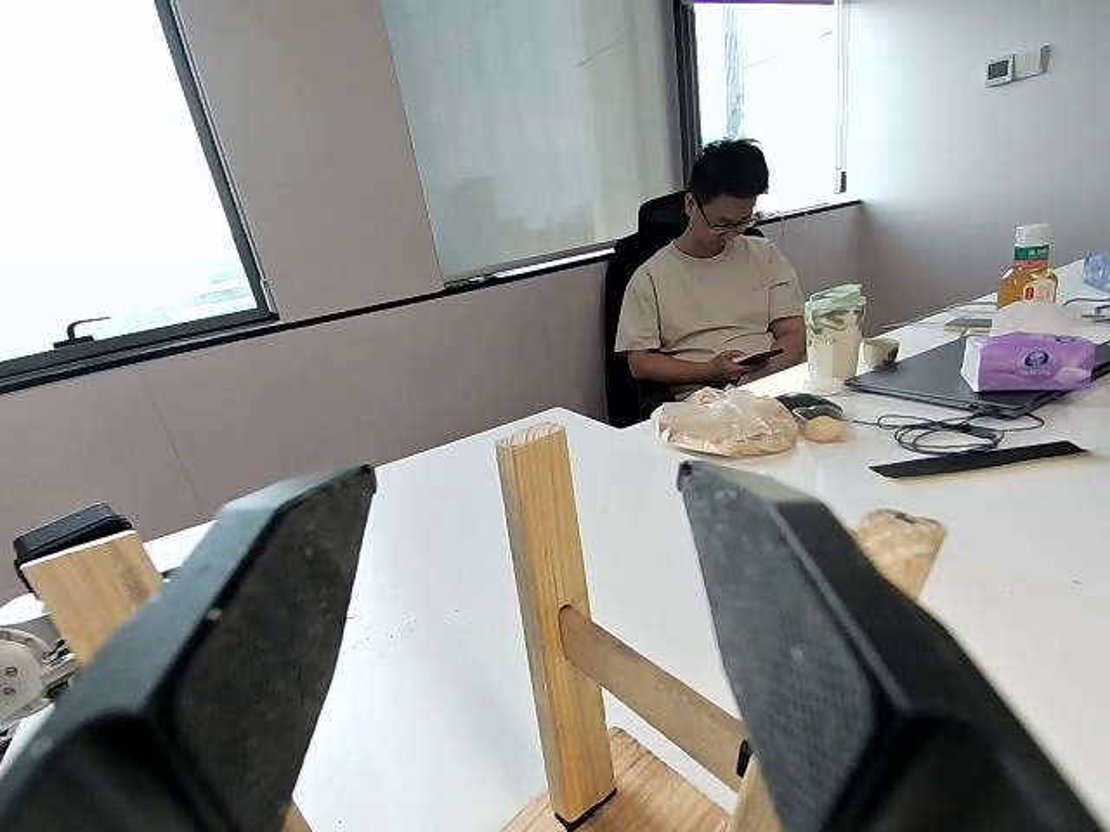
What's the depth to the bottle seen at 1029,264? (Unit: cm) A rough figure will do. 75 cm
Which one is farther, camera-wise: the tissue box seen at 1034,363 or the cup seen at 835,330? The cup
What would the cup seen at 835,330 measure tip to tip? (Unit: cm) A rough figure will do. 15 cm
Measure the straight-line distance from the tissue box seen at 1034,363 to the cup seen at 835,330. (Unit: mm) 246 mm
